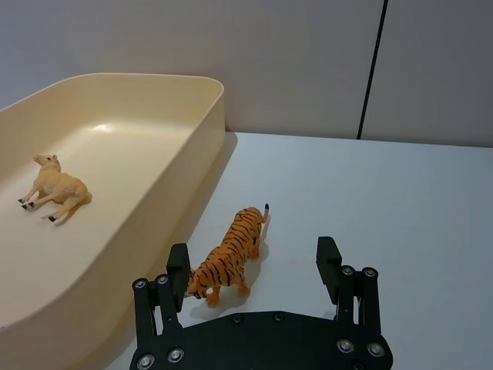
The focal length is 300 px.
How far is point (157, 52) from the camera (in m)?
0.392
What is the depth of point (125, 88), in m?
0.429
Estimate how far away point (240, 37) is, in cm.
35.8
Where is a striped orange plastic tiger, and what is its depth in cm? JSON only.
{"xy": [229, 253], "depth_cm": 21.1}
